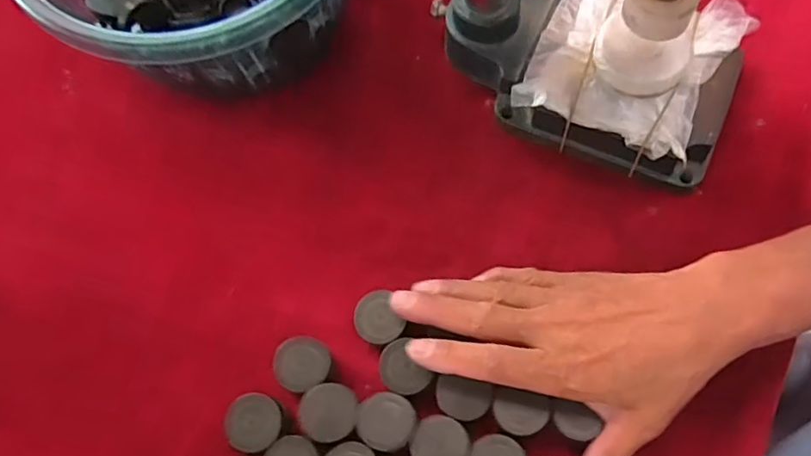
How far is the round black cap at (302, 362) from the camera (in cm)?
35.0
